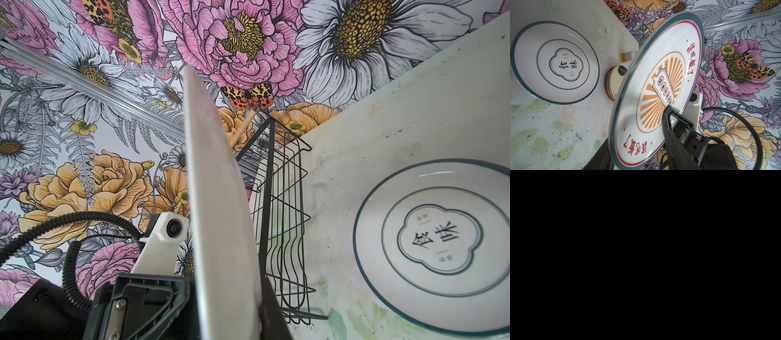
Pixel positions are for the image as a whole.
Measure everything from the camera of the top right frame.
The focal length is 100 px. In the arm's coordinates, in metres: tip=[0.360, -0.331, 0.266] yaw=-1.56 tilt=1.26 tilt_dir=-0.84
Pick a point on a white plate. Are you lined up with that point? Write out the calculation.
White plate: at (553, 63)
Where the gripper would land, going straight down: (522, 121)
Error right in the image: about 0.019 m
Error up in the image: about 0.117 m
Image right, in the arm's axes = (cos(yaw), sin(yaw)) = (cos(-1.56), sin(-1.56)) = (0.011, -1.000)
Image up, in the arm's axes = (-sin(yaw), cos(yaw)) = (1.000, 0.011)
Move = error right * image right + error up * image up = 0.019 * (0.011, -1.000) + 0.117 * (1.000, 0.011) = (0.117, -0.018) m
New position = tip + move = (0.360, -0.331) + (0.117, -0.018) = (0.477, -0.349) m
Distance to move = sqrt(0.117^2 + (-0.018)^2) = 0.118 m
Lined up (within 0.02 m)? 0.118 >= 0.02, so no
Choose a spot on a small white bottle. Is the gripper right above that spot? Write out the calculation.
Small white bottle: at (627, 56)
Where the gripper would land, going straight down: (522, 121)
Error right in the image: about 0.277 m
Error up in the image: about 0.239 m
Image right, in the arm's axes = (cos(yaw), sin(yaw)) = (cos(-1.56), sin(-1.56)) = (0.011, -1.000)
Image up, in the arm's axes = (-sin(yaw), cos(yaw)) = (1.000, 0.011)
Move = error right * image right + error up * image up = 0.277 * (0.011, -1.000) + 0.239 * (1.000, 0.011) = (0.242, -0.274) m
New position = tip + move = (0.360, -0.331) + (0.242, -0.274) = (0.602, -0.605) m
Distance to move = sqrt(0.242^2 + (-0.274)^2) = 0.366 m
Lined up (within 0.02 m)? 0.366 >= 0.02, so no
